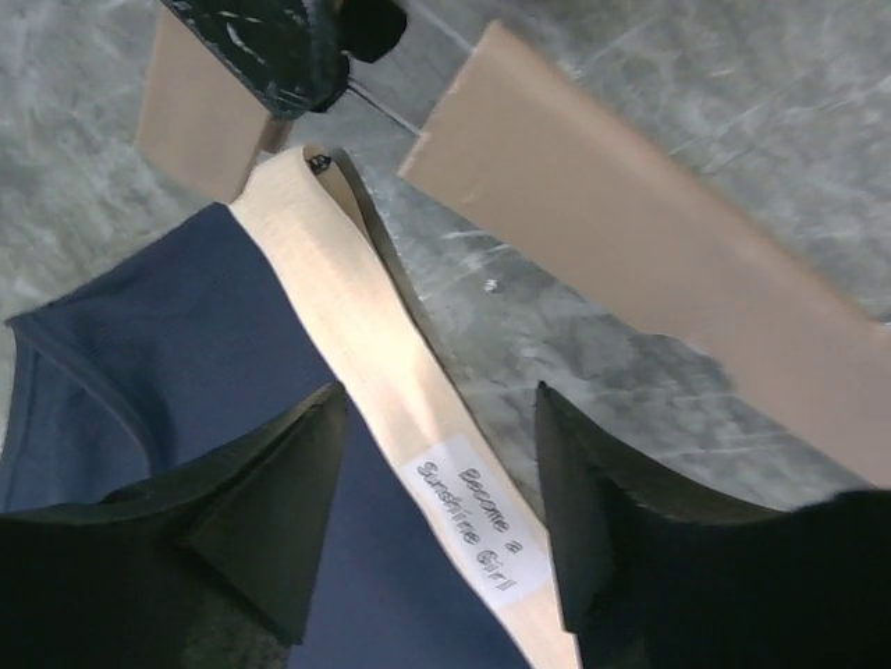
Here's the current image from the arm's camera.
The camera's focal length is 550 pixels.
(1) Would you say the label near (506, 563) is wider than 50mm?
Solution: no
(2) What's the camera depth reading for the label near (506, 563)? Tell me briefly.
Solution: The label near (506, 563) sits about 195mm away.
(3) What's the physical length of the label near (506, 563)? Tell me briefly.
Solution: It's 63mm long.
